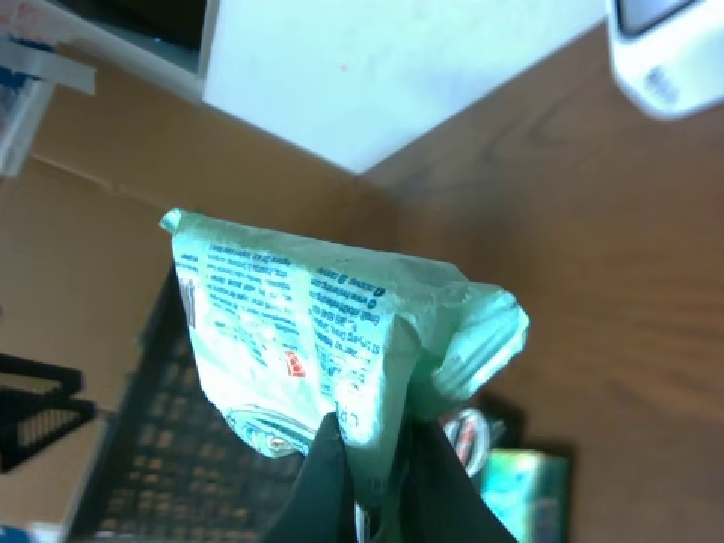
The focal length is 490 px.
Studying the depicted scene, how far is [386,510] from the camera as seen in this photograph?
79 mm

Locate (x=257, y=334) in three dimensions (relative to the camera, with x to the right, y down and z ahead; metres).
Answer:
(-0.022, 0.013, 0.105)

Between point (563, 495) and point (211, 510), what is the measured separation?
442 mm

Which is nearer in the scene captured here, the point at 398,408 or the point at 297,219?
the point at 398,408

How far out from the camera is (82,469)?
87.9 centimetres

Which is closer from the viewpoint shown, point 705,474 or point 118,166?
point 705,474

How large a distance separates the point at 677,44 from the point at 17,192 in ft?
3.124

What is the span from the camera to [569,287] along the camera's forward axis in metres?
0.376

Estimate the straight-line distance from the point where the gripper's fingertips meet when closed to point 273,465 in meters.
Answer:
0.577

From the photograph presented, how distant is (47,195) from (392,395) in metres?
0.965

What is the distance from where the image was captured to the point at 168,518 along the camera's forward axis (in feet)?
1.882

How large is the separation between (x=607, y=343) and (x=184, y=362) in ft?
1.475

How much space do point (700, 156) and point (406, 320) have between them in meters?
0.330

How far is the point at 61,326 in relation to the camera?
861 millimetres

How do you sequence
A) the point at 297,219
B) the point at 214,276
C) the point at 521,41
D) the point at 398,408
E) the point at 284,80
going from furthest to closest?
the point at 297,219
the point at 284,80
the point at 521,41
the point at 214,276
the point at 398,408

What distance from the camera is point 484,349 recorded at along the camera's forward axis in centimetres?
7.9

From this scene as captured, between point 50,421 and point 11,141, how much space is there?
25.95 inches

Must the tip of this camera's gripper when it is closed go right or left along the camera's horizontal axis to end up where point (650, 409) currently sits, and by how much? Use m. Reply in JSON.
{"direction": "right", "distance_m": 0.168}

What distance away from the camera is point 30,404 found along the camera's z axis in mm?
339

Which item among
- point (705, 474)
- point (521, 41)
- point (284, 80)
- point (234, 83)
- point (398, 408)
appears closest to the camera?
point (398, 408)

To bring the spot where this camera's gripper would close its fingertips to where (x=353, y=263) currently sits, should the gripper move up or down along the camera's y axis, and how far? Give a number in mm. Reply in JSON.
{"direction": "up", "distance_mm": 36}

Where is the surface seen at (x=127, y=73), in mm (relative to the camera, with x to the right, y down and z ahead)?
(-434, -368, 903)

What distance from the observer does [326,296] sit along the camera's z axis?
0.288 feet

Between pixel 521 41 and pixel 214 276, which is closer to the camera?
pixel 214 276

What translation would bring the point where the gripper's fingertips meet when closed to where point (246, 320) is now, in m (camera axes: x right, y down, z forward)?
(-0.026, -0.024, 0.011)

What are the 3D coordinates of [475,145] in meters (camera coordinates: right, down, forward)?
(0.144, -0.159, 0.614)

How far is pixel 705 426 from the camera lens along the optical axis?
0.826 feet
